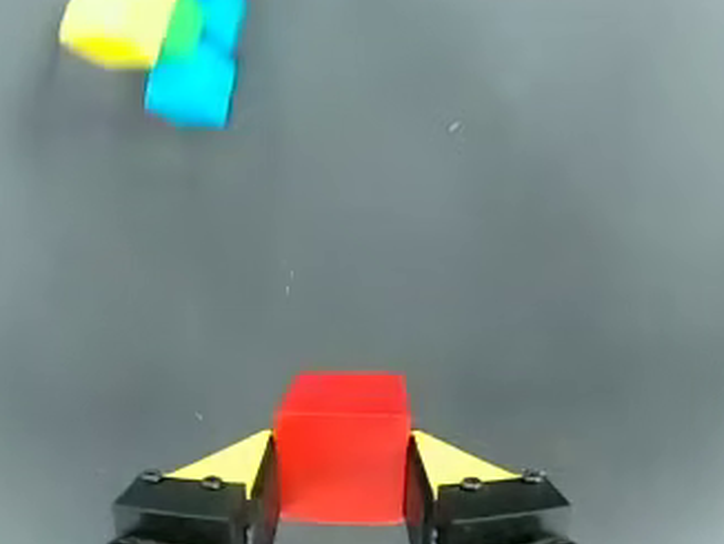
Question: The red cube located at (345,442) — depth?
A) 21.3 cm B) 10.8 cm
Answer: B

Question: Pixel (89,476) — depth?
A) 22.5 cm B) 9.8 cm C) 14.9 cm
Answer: A

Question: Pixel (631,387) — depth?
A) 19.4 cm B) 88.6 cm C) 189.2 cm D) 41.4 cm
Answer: A

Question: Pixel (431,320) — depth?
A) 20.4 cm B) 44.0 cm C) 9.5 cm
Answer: A

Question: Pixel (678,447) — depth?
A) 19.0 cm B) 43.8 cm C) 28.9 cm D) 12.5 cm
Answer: A

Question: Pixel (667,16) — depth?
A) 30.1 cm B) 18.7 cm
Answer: B

